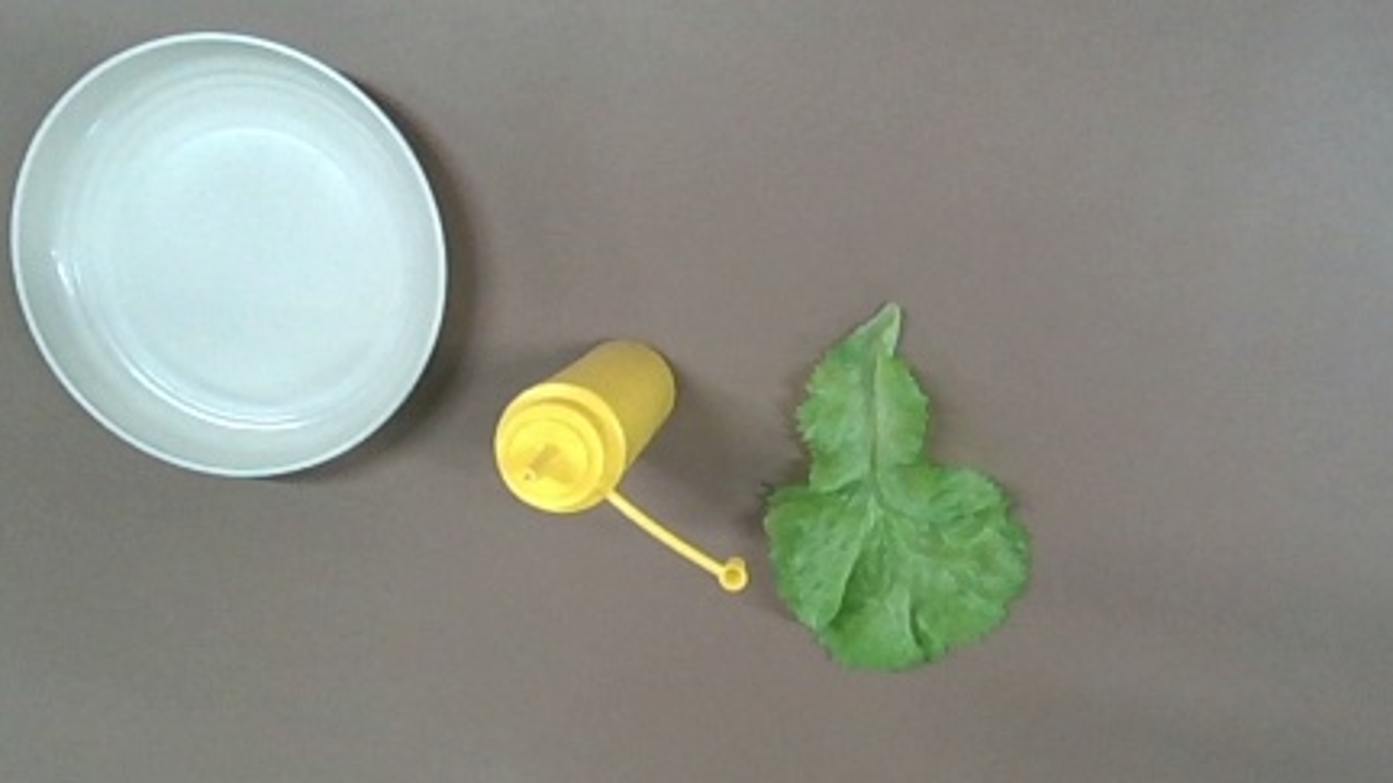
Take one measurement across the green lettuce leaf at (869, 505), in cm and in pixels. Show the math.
Physical span ≈ 13.9 cm
Opposite edges: (807, 396), (951, 648)
Span in the image = sqrt((951 - 807)^2 + (648 - 396)^2) = 290 px
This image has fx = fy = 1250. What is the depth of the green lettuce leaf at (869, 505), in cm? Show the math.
Distance from the camera = focal length * physical span / span in the image = 1250 * 13.9 / 290 = 59.9 cm
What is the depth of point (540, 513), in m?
0.597
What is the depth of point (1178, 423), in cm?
57.9
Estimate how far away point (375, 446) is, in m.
0.594
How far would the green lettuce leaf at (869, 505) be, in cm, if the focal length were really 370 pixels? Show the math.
Distance from the camera = focal length * physical span / span in the image = 370 * 13.9 / 290 = 17.7 cm
